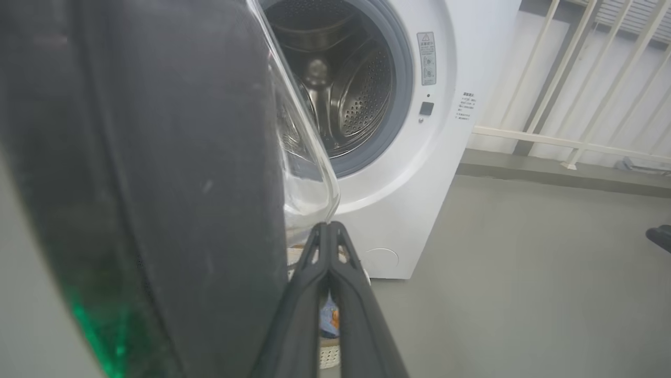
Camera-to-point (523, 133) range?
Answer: Approx. 141.0 centimeters
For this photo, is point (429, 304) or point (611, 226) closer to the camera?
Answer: Point (429, 304)
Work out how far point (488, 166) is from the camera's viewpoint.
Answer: Approx. 138.6 centimeters
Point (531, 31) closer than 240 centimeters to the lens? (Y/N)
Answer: Y
